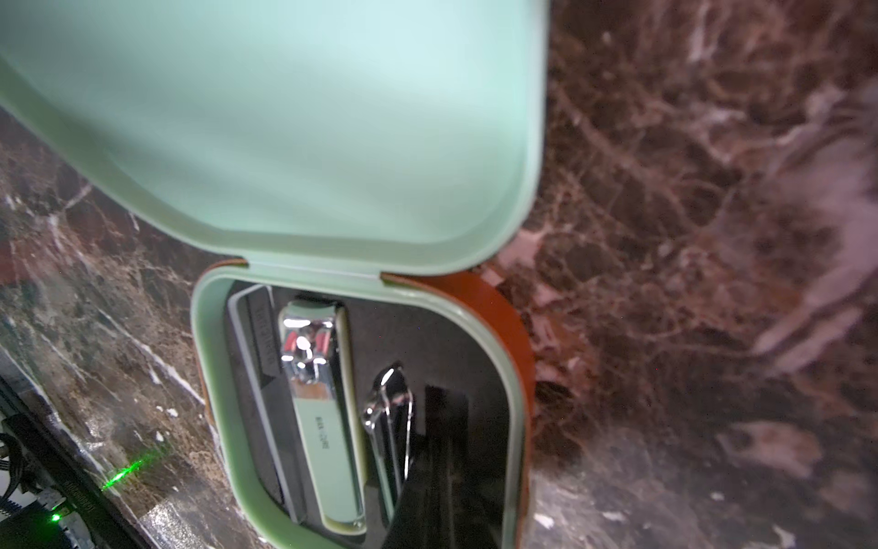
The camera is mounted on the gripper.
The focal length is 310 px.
Q1. Does the mint-handled clipper near (312, 326) sit on the left-hand side of the gripper in this picture? Yes or no?
A1. yes

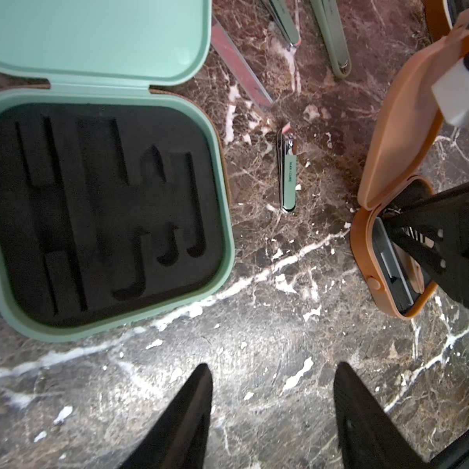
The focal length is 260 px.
Q2. Does the mint green case near (104, 49) sit on the left-hand side of the gripper in this picture? Yes or no?
A2. yes

